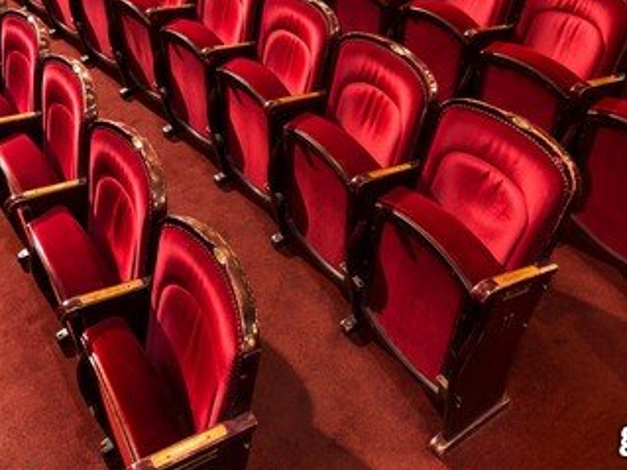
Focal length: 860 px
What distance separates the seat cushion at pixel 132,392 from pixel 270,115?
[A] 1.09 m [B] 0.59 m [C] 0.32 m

[A]

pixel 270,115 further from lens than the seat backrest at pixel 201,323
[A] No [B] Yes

[B]

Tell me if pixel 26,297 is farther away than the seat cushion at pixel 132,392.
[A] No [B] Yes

[B]

